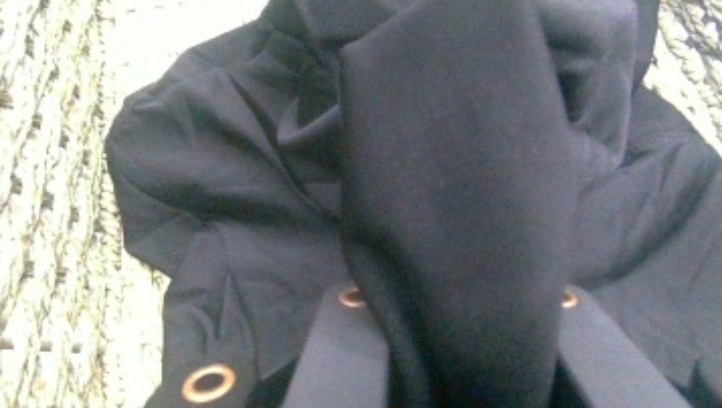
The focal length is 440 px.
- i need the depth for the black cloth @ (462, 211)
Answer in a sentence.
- Its depth is about 6.2 centimetres.
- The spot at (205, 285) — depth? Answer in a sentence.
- I'd say 15.9 centimetres.
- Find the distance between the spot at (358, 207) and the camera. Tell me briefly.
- About 7.0 centimetres.
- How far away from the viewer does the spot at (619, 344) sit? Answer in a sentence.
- That's 6.1 centimetres.
